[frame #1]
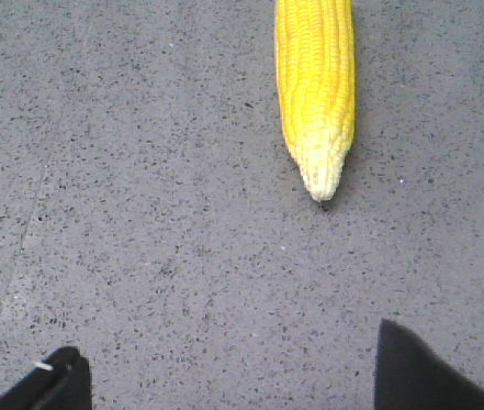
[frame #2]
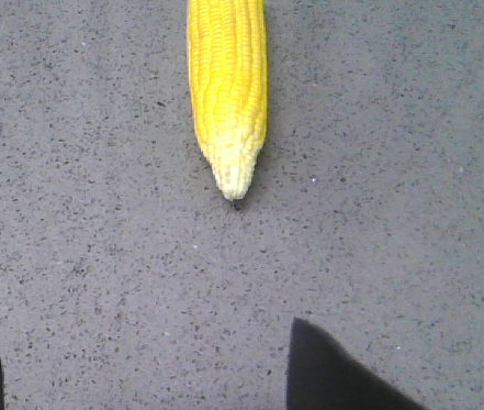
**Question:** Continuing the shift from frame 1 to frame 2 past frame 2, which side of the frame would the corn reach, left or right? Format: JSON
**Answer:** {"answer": "left"}

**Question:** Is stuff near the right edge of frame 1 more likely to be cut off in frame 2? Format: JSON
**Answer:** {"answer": "no"}

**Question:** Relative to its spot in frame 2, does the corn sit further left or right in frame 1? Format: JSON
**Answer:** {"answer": "right"}

